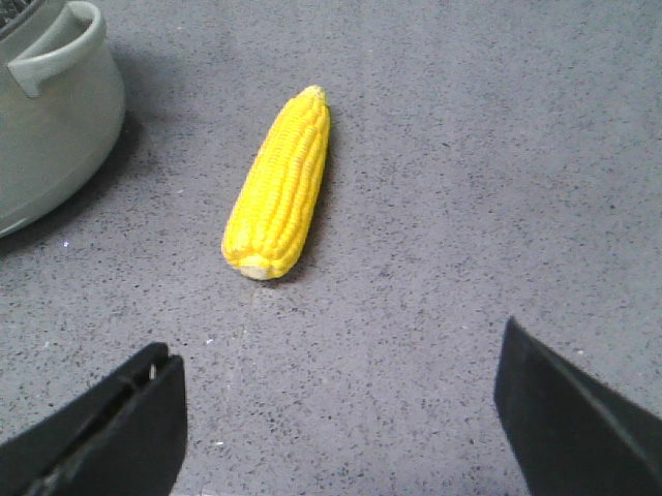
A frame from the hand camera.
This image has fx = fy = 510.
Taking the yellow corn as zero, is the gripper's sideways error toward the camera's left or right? right
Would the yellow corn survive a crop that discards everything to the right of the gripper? yes
